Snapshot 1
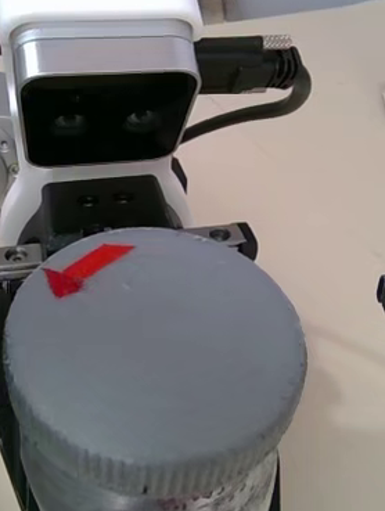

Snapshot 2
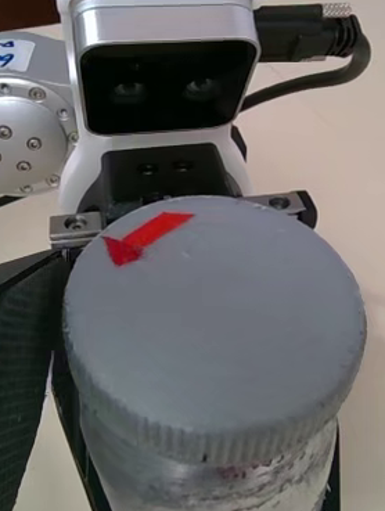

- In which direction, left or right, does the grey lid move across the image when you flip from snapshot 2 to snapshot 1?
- left
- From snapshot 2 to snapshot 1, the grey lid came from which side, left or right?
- right
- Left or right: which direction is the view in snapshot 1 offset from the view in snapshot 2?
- right
